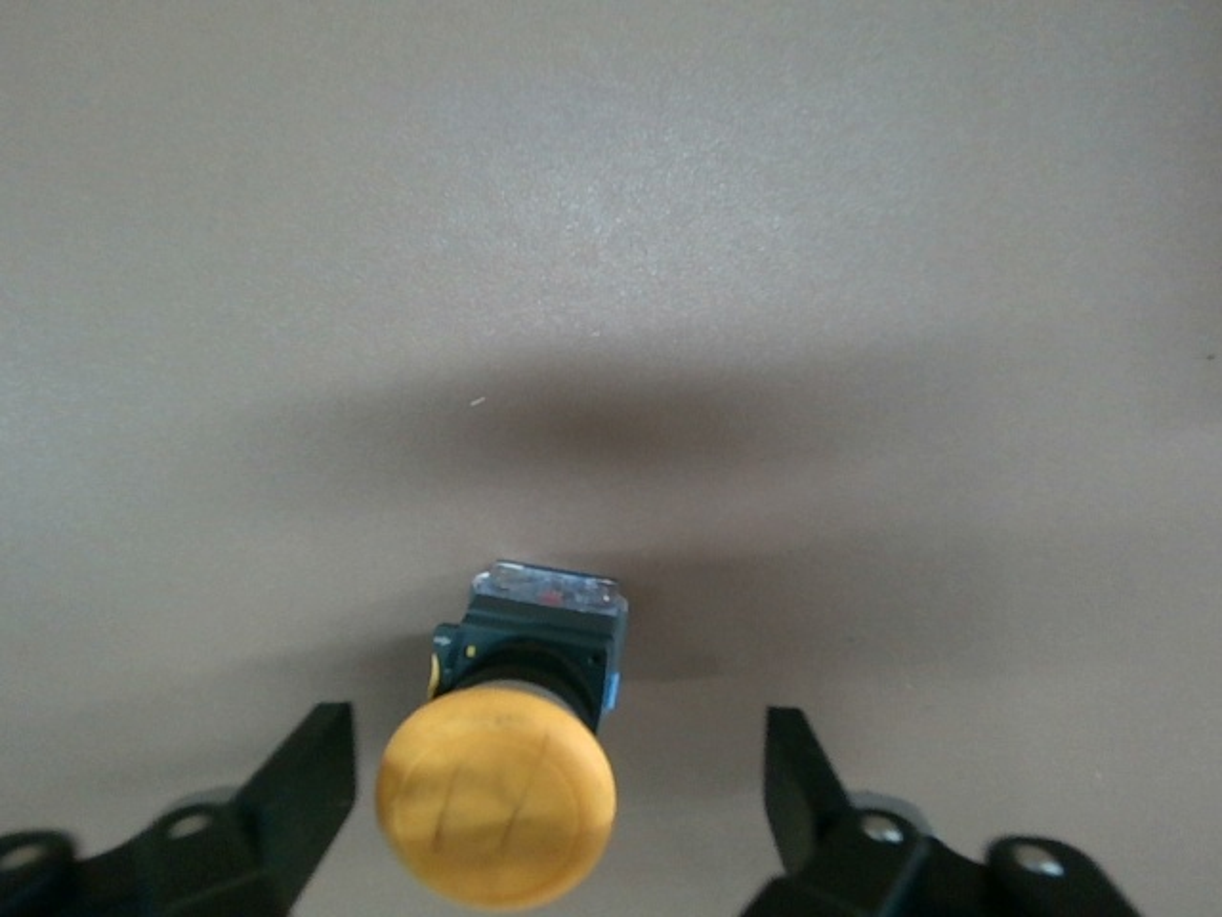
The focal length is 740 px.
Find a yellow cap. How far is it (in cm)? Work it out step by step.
Pixel: (493, 782)
Edge pixels: (377, 797), (613, 797)
Size in pixels = 613 − 377 = 236 px
Physical size ≈ 3.7 cm
Distance from the camera = focal length × physical size ÷ size in pixels = 740 × 3.7 ÷ 236 = 11.6 cm
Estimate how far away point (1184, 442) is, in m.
0.181
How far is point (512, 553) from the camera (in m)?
0.191
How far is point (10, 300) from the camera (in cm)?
18.2
